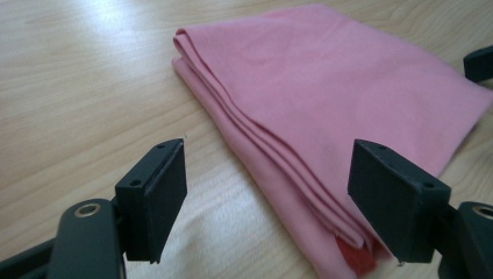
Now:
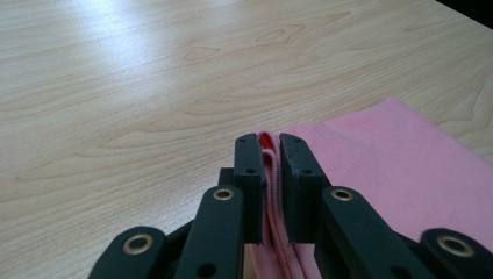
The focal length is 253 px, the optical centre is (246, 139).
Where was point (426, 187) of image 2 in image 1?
[325, 43]
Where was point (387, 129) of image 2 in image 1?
[307, 17]
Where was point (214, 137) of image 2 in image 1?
hidden
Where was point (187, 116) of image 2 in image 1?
[165, 21]
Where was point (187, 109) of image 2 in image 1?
[165, 18]
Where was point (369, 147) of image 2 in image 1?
[289, 25]
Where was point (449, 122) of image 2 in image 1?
[369, 21]
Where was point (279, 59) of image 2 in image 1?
out of view
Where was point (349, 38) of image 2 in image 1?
out of view
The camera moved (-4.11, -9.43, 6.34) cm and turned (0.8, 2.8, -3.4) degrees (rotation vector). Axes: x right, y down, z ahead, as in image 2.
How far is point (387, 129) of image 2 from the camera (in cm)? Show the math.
Match in image 1: (307, 17)
Lens distortion: small
Without the rotation = (307, 17) rotated by (-0.8, -2.8, 3.4) degrees = (301, 26)
Disparity in y = 26 - 129 = -103 px
Pixels from centre = 26 - 139 = -113 px
Depth = (focal length · move down - pixels from centre · move ahead) / disparity = (253 · (-9.43) - (-113) · 6.34) / (-103) = (-2385.79 - (-716.42)) / (-103) = -1669.37 / (-103) = 16.2 cm
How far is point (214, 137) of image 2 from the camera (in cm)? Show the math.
Match in image 1: hidden, so can't triangulate
Depth ≈ 15.7 cm
